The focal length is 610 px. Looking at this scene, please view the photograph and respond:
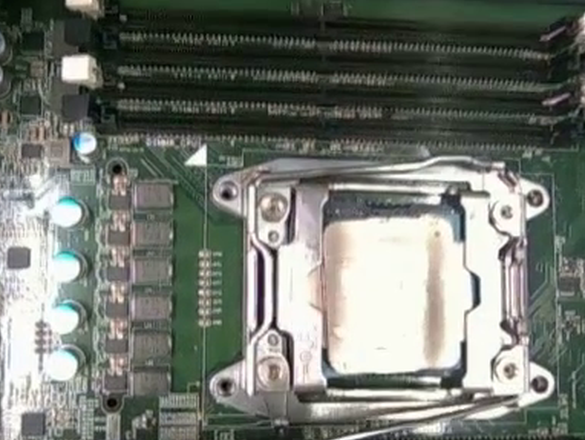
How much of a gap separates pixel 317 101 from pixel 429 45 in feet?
0.13

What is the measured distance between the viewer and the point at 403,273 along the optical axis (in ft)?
0.58

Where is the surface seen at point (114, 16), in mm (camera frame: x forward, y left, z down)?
(170, 51, -58)

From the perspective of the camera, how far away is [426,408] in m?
0.18

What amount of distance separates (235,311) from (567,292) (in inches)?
4.05

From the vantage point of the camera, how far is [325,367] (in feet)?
0.57

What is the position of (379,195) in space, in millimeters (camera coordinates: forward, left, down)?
(183, -25, -7)

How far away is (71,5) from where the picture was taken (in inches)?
6.23

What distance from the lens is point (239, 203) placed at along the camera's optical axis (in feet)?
0.58

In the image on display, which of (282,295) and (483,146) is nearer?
(282,295)

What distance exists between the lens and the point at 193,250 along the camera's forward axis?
175mm

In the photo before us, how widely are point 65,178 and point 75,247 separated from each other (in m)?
0.02

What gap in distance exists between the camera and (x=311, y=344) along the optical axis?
171 millimetres

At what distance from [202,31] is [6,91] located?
0.06 metres

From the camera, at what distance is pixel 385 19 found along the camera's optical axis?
0.19 m

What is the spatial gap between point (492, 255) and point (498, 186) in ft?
0.07

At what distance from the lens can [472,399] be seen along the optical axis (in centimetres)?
18.3

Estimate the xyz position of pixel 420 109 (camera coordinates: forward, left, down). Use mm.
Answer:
(190, -39, -34)

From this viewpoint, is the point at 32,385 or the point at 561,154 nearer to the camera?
the point at 32,385

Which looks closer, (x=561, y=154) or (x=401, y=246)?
(x=401, y=246)

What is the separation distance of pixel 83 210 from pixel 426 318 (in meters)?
0.10
